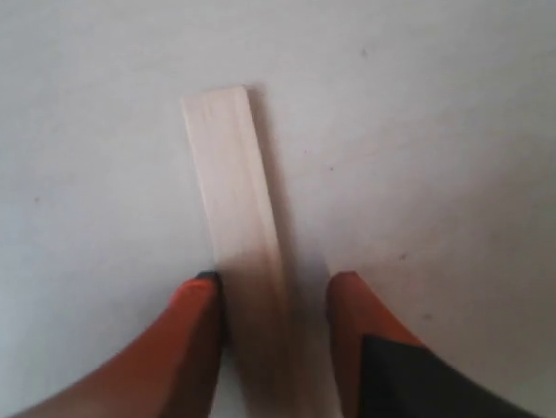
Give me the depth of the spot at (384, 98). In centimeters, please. around 14 cm
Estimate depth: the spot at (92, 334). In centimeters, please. around 12 cm
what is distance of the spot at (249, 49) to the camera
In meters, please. around 0.13 m
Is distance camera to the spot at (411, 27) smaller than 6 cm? no
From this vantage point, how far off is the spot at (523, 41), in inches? around 6 in
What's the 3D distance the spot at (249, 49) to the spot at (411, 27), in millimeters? around 49 mm
